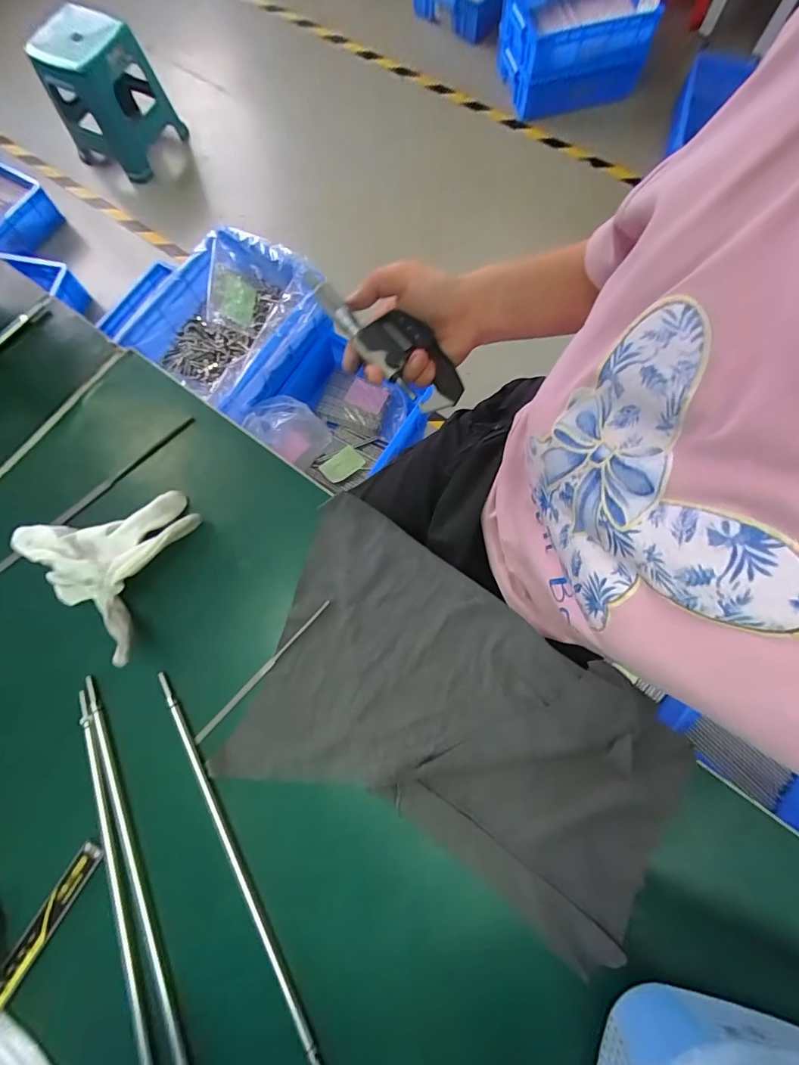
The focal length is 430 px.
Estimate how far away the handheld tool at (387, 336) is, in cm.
35.2
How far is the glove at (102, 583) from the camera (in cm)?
32.2
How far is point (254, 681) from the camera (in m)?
0.325
